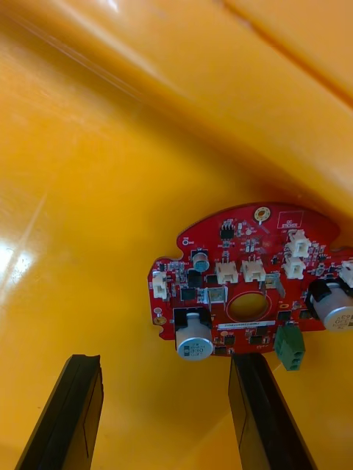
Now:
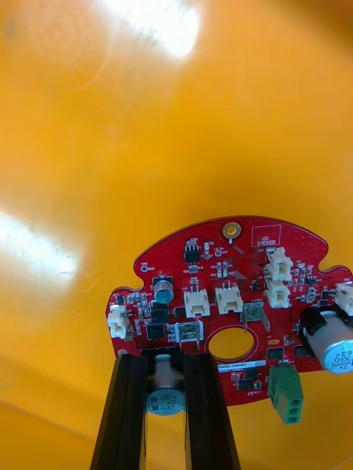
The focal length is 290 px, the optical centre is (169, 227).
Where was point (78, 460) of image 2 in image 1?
out of view
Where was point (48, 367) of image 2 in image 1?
out of view
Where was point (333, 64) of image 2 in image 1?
[52, 100]
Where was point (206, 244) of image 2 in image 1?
moved
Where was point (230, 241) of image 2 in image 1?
moved
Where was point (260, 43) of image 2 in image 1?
out of view
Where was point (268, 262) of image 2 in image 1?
moved
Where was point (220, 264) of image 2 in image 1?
moved
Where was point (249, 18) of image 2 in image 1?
out of view
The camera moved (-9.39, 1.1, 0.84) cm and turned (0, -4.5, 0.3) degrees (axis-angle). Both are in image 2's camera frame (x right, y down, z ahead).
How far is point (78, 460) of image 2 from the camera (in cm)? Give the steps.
Same point in image 1: out of view, so can't triangulate
Depth by eye ≈ 18.5 cm
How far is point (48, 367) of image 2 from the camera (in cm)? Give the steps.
Same point in image 1: out of view, so can't triangulate
Depth by eye ≈ 16.9 cm
